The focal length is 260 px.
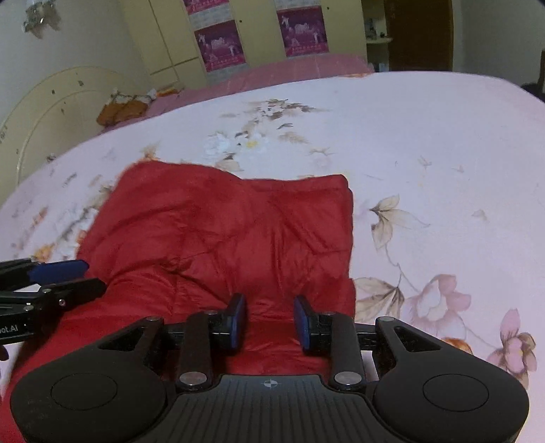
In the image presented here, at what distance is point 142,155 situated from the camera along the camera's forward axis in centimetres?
44.5

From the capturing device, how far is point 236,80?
5.272 feet

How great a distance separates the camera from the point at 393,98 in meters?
0.41

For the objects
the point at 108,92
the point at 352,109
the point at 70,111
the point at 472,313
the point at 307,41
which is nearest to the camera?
the point at 472,313

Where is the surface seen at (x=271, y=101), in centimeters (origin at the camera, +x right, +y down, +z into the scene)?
(-0.2, -23.6, 48.7)

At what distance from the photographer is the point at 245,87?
143.9 cm

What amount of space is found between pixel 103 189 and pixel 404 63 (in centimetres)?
310.9

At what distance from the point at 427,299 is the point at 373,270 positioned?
0.157 feet

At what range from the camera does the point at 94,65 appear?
1.39m

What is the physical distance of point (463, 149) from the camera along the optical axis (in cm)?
27.6

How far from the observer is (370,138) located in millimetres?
325

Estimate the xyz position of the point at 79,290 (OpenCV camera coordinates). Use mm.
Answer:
(-147, 50, 158)

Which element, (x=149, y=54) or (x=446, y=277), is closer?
(x=446, y=277)

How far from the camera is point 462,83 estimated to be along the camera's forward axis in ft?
1.48

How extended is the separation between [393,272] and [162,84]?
276.3cm

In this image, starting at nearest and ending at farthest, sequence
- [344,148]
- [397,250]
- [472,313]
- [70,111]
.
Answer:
[472,313] < [397,250] < [344,148] < [70,111]

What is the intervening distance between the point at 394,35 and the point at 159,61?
2.40 m

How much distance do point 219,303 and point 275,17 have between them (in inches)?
96.61

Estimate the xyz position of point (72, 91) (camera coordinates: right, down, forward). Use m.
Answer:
(-1.317, -0.895, 1.221)

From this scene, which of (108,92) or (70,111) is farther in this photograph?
(108,92)

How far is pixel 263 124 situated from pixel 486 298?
1.268 ft

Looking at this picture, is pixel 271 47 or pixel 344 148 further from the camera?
pixel 271 47

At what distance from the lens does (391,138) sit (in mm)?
316
